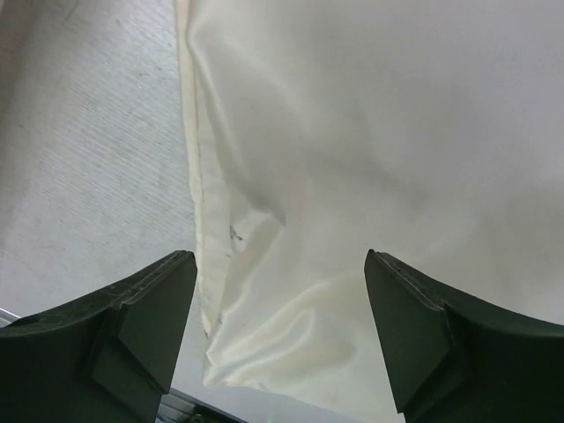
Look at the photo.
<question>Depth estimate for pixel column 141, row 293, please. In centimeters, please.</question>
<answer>9.5cm</answer>
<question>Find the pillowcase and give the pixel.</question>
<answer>column 370, row 132</answer>
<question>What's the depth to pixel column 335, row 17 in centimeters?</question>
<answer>14.9cm</answer>
